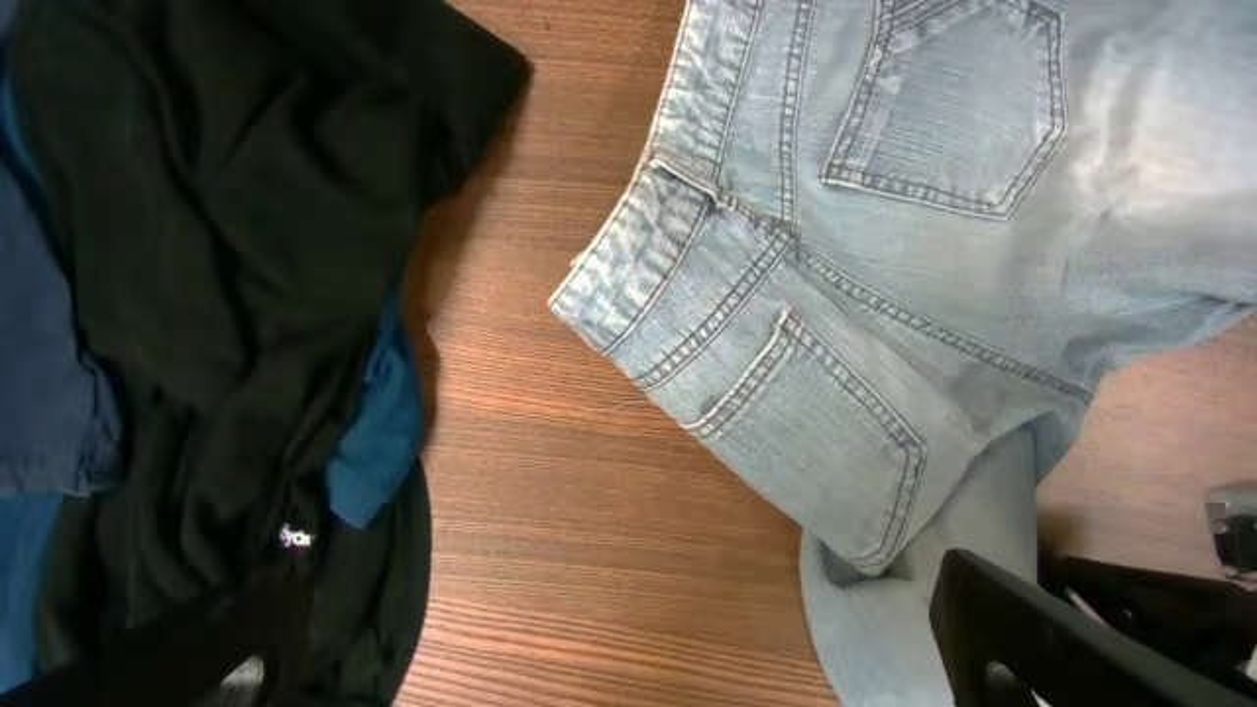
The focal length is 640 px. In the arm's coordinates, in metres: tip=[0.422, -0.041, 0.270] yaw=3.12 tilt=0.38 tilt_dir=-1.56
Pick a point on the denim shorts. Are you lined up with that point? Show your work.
Denim shorts: at (931, 222)
Spot straight below the gripper: (633, 378)
Gap right in the image ≈ 0.162 m
Gap up in the image ≈ 0.091 m
Image right, in the arm's axes = (cos(yaw), sin(yaw)) = (cos(3.12), sin(3.12)) = (-1.000, 0.022)
Image up, in the arm's axes = (-sin(yaw), cos(yaw)) = (-0.022, -1.000)
Move = gap right · image right + gap up · image up = 0.162 · (-1.000, 0.022) + 0.091 · (-0.022, -1.000) = (-0.164, -0.087) m
Target = tip + move = (0.422, -0.041) + (-0.164, -0.087) = (0.258, -0.128) m
Length of the move = √((-0.164)² + (-0.087)²) = 0.186 m
Lined up (within 0.02 m)? 0.186 ≥ 0.02, so no
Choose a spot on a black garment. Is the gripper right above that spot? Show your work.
Black garment: at (256, 128)
Spot straight below the gripper: (633, 378)
Gap right in the image ≈ -0.168 m
Gap up in the image ≈ 0.118 m
Image right, in the arm's axes = (cos(yaw), sin(yaw)) = (cos(3.12), sin(3.12)) = (-1.000, 0.022)
Image up, in the arm's axes = (-sin(yaw), cos(yaw)) = (-0.022, -1.000)
Move = gap right · image right + gap up · image up = -0.168 · (-1.000, 0.022) + 0.118 · (-0.022, -1.000) = (0.165, -0.122) m
Target = tip + move = (0.422, -0.041) + (0.165, -0.122) = (0.587, -0.163) m
Length of the move = √(0.165² + (-0.122)²) = 0.205 m
Lined up (within 0.02 m)? 0.205 ≥ 0.02, so no
